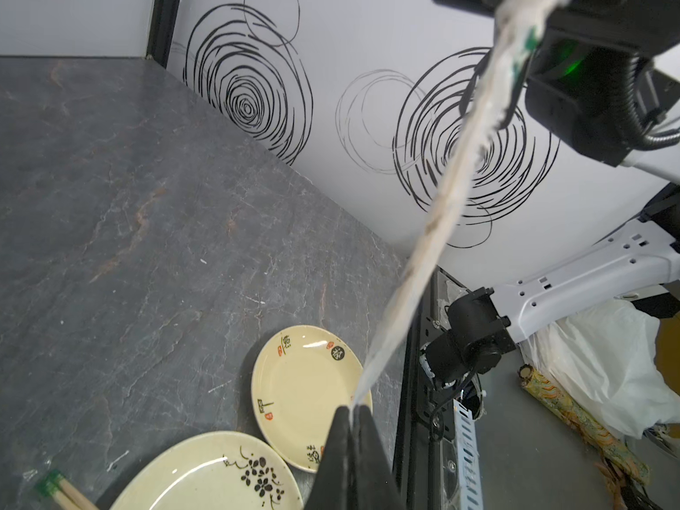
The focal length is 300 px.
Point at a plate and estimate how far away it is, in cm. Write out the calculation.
Location: (308, 369)
Edge pixels: (271, 445), (328, 331)
Size in pixels = √((328 − 271)² + (445 − 331)²) = 127 px
Actual size ≈ 14.0 cm
Distance = focal length × actual size / size in pixels = 300 × 14.0 / 127 = 33.1 cm
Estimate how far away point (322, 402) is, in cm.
34.2
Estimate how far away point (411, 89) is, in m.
0.574
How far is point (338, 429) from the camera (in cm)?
7.9
